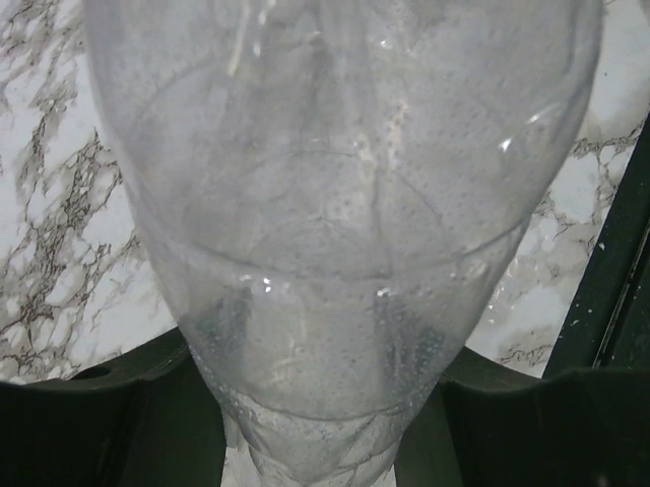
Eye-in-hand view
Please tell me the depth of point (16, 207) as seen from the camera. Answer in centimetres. 34.5 centimetres
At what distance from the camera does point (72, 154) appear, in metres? 0.350 metres
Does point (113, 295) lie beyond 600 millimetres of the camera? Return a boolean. false
